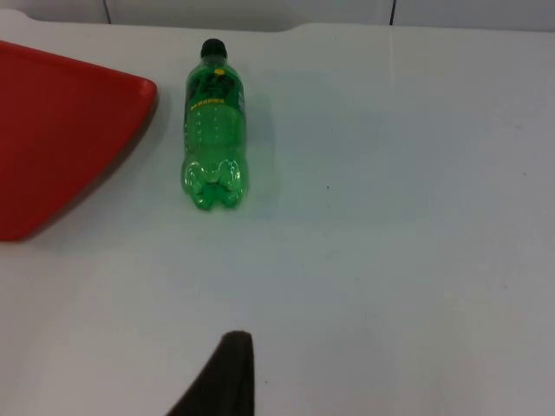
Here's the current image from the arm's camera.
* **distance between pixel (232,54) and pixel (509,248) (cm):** 42
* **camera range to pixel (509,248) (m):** 0.48
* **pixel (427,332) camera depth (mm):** 427
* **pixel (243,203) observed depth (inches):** 20
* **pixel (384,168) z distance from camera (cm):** 55
